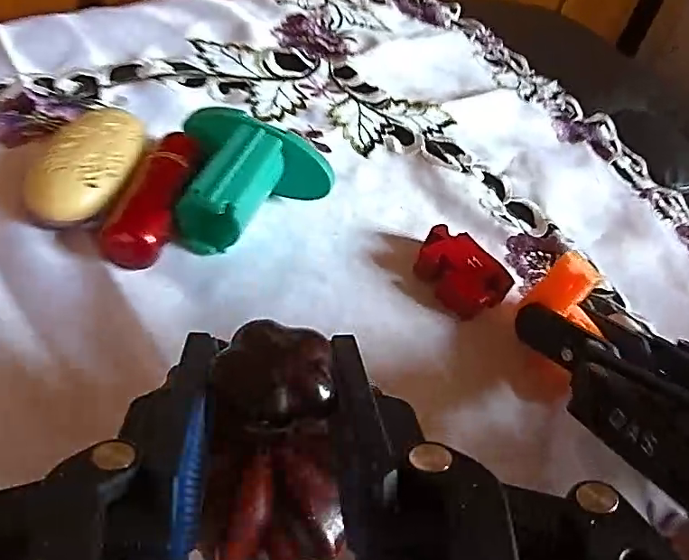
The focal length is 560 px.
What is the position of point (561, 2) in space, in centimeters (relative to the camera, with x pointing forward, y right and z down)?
(81.3, 38.8, -45.5)

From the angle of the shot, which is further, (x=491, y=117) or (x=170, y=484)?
(x=491, y=117)

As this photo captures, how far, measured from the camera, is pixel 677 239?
1.180 ft

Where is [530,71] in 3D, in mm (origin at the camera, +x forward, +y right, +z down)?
(461, 175, -182)

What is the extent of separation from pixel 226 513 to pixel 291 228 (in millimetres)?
173

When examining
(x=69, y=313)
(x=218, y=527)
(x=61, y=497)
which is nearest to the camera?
(x=61, y=497)

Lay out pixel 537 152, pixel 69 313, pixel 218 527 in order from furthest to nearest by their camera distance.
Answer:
pixel 537 152
pixel 69 313
pixel 218 527

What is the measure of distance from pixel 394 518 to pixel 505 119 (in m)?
0.365

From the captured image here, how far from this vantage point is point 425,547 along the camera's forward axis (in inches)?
2.76

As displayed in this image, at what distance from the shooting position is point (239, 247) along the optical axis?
239 millimetres

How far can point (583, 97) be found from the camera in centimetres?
47.0

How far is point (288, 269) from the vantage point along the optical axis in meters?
0.241

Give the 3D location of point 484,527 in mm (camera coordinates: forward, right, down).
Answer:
(66, 19, 32)

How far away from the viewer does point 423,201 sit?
0.982 ft

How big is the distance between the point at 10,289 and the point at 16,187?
57 millimetres

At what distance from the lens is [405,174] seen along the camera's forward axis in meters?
0.309

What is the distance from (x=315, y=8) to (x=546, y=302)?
30.7cm

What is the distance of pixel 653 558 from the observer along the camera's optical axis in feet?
0.195

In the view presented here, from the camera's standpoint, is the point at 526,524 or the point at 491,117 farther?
the point at 491,117

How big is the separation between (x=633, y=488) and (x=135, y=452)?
225 mm

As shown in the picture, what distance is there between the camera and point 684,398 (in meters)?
0.165

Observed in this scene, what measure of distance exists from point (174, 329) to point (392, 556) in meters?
0.150

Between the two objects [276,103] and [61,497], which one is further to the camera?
[276,103]
